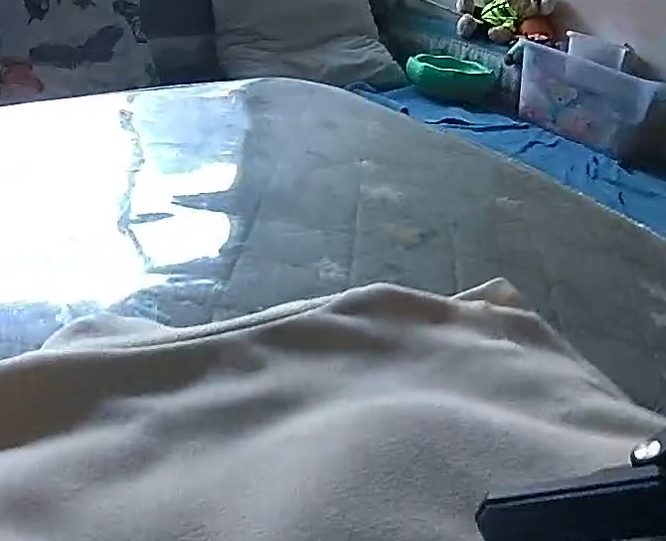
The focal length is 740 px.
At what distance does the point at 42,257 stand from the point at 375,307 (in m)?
0.166

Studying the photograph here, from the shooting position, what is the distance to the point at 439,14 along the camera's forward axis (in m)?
2.422

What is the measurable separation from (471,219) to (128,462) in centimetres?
31.8

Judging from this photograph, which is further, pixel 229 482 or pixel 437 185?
pixel 437 185

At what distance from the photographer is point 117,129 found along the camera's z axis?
0.519 meters

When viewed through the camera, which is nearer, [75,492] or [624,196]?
[75,492]

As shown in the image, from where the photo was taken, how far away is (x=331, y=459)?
188 millimetres

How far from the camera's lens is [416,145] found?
58.6cm

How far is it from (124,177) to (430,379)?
10.43 inches

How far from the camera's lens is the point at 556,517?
172 millimetres

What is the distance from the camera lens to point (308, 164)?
1.627ft

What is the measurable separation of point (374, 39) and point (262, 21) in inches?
15.60

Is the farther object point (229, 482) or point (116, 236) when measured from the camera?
point (116, 236)

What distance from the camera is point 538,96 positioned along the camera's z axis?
6.804 ft

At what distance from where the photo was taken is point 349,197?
45.1 centimetres

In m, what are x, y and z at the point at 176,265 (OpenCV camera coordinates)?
(-0.072, -0.003, 0.337)

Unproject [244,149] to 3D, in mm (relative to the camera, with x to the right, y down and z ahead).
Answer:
(-60, -85, 511)
